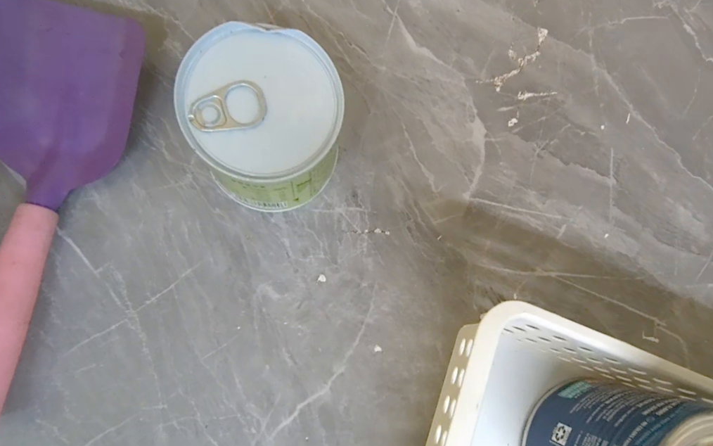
Input: Find a green-labelled short can and give the pixel.
Output: (259, 115)
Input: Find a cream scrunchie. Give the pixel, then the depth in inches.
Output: The camera can't see the cream scrunchie from here.
